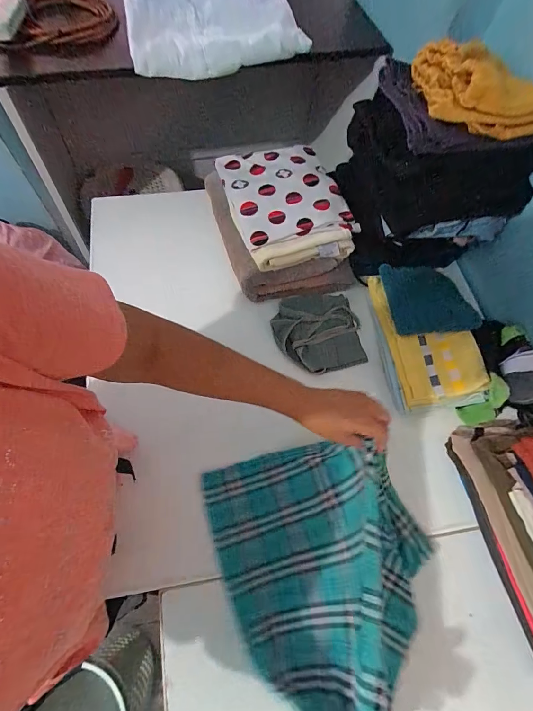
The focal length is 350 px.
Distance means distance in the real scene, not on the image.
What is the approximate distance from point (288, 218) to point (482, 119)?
1.020 feet

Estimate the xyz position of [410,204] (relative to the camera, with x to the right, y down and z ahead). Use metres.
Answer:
(0.245, -0.259, 0.617)

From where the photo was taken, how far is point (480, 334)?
29.09 inches

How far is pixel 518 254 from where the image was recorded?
69.5 centimetres

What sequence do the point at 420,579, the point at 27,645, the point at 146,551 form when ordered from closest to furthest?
the point at 27,645
the point at 146,551
the point at 420,579

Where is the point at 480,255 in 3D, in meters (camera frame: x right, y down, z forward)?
(0.438, -0.207, 0.749)

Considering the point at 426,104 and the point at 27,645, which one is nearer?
the point at 27,645

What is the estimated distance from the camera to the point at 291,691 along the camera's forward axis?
0.465 m

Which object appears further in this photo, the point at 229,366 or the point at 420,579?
the point at 420,579

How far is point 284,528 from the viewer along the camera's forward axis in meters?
0.547

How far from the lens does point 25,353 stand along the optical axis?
0.816 ft

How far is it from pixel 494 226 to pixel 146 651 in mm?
1319

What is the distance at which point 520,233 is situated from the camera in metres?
0.676

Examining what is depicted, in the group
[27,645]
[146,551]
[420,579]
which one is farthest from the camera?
[420,579]

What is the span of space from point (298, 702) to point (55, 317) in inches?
21.52

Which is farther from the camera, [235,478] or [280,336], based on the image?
[280,336]

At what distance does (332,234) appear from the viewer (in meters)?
0.657

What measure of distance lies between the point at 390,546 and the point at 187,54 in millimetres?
888

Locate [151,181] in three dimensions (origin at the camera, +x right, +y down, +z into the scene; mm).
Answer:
(-356, -537, 1071)

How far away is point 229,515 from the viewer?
1.829ft

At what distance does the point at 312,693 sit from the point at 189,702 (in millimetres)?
161

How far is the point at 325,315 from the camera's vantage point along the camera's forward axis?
2.314 ft

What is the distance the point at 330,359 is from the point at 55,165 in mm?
972
